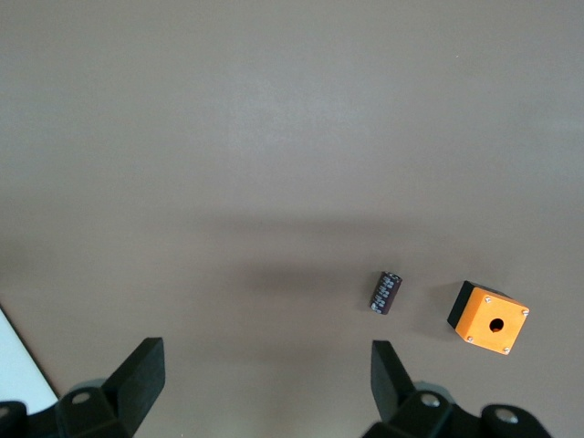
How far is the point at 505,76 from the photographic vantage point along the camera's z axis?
511 millimetres

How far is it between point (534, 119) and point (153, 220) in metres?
0.597

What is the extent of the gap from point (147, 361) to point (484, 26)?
59.3 cm

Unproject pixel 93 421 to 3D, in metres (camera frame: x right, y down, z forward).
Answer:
(-0.056, 0.056, 0.097)

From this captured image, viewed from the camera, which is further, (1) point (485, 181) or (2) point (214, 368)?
(2) point (214, 368)

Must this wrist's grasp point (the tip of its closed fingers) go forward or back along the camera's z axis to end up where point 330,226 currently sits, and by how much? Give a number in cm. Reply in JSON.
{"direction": "forward", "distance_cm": 38.6}

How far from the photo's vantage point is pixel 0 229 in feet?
1.818

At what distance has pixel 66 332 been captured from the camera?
0.583 metres

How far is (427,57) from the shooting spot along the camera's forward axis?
0.507 metres

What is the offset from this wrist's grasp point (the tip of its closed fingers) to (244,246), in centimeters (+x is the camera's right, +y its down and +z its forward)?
(-6.8, -1.8, 39.2)

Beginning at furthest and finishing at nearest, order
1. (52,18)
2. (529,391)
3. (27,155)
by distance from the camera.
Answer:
(529,391), (27,155), (52,18)

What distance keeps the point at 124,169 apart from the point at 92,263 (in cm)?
16.2

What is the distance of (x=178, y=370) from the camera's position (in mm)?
593

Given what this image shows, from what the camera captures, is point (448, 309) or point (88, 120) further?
point (448, 309)

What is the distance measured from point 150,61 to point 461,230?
1.750 ft

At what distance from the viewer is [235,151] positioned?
532mm

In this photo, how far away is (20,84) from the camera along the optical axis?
20.37 inches

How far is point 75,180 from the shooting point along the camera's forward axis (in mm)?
541

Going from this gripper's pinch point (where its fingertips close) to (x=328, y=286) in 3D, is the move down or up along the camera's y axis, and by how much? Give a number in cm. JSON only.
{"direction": "down", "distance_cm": 4.5}

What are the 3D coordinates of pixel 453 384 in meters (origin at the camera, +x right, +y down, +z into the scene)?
(0.271, 0.278, 0.593)

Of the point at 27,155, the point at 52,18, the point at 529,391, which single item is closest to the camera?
the point at 52,18

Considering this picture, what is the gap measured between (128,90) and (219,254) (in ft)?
0.915

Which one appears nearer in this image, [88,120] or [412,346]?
[88,120]

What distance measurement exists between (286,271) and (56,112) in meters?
0.423

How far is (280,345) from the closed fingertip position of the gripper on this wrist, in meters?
0.445

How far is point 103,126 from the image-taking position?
527 mm

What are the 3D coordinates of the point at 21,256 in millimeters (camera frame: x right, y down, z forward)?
(-438, 59, 562)
